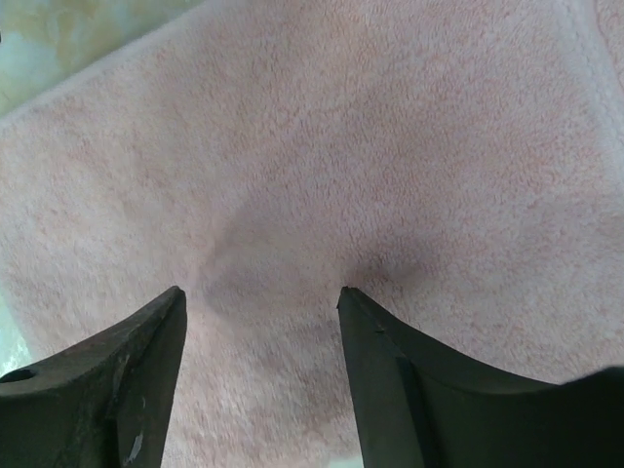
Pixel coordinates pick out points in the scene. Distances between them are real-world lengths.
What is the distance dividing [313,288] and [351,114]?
0.066 m

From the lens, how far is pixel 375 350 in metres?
0.102

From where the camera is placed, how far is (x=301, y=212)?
16.1 centimetres

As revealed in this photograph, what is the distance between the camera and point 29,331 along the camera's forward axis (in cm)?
17.5

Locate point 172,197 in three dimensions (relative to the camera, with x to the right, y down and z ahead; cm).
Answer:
(-5.6, -1.5, 16.5)

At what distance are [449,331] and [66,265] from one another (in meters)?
0.157

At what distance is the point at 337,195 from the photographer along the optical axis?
158 millimetres

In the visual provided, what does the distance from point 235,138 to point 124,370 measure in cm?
10.1

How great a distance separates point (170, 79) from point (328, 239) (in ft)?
0.286

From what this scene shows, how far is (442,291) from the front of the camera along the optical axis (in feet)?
0.520

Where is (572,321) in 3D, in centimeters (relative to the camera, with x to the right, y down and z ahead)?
(9.1, 3.1, 15.4)

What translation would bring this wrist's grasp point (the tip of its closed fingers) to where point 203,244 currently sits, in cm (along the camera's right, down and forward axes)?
(-2.7, -1.7, 1.7)

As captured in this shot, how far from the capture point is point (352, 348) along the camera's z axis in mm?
129

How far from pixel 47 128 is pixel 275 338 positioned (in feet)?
0.416

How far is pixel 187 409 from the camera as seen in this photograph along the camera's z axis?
17.6 centimetres

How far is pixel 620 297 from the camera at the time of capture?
153 mm

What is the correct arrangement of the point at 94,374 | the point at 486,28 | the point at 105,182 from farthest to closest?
the point at 105,182 > the point at 486,28 > the point at 94,374

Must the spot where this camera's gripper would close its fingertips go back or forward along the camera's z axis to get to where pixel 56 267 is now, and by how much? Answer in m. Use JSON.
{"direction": "forward", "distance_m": 0.023}

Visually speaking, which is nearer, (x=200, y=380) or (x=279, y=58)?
(x=279, y=58)

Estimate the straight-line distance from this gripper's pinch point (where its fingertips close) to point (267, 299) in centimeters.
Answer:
1.8

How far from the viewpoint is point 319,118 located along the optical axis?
0.153m

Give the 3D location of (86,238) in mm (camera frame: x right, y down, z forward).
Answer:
(-95, 2, 169)

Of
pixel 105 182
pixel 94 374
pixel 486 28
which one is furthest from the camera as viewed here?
pixel 105 182

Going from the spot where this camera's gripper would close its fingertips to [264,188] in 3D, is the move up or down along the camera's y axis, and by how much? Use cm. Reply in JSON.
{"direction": "up", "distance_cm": 3.9}

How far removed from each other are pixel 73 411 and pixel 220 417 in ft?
0.407
